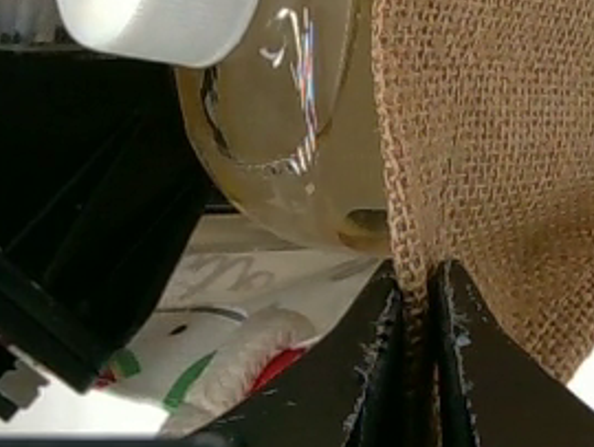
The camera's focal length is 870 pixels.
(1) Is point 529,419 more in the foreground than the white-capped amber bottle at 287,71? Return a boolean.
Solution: True
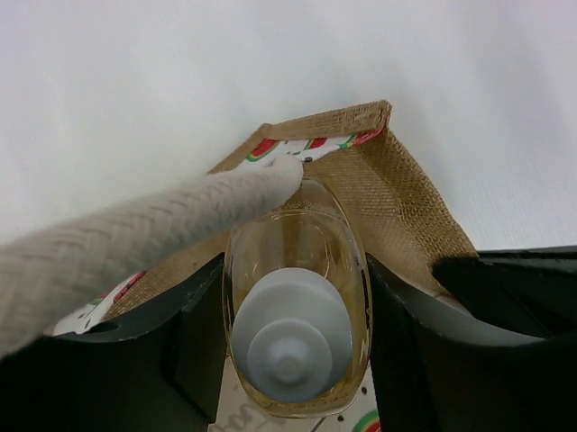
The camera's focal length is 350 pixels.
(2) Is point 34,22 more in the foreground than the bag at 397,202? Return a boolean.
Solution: False
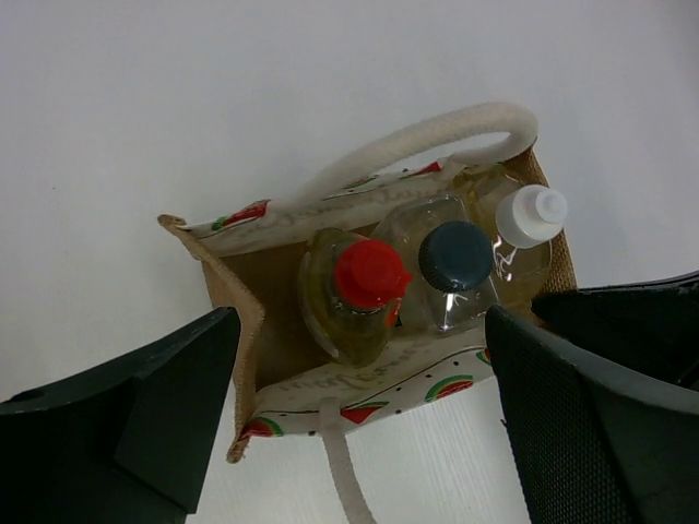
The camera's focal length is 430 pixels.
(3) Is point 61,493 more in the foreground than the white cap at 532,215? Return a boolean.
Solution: True
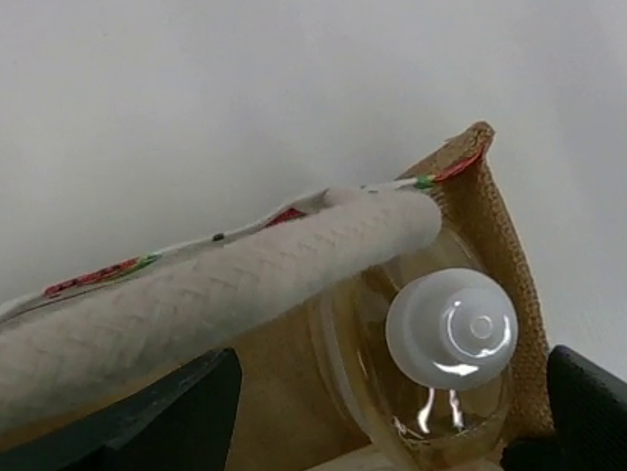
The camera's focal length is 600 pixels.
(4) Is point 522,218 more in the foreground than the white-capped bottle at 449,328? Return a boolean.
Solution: False
